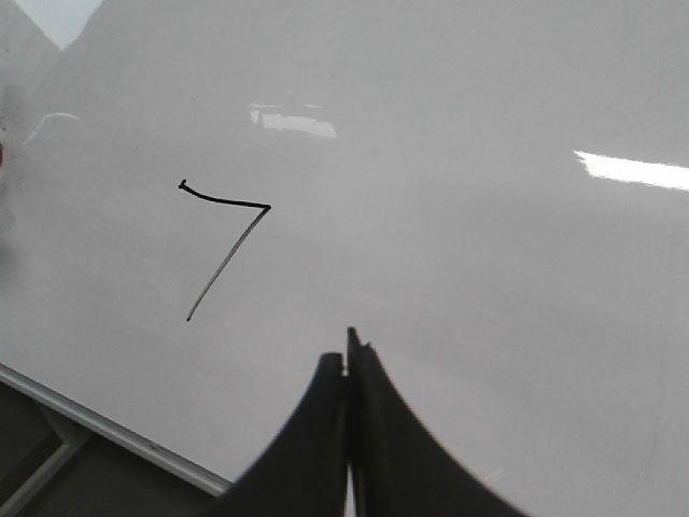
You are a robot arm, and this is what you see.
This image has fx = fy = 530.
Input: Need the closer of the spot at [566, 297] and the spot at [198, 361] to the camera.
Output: spot at [566, 297]
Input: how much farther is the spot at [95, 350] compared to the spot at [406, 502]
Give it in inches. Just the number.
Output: 17.2
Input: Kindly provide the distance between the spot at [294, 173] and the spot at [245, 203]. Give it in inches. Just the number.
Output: 1.9
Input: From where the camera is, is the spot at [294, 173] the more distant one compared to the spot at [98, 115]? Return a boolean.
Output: False
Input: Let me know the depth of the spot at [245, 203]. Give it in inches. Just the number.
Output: 16.2
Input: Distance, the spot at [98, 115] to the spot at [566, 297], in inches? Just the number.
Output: 16.1
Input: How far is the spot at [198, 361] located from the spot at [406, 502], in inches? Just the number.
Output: 16.1
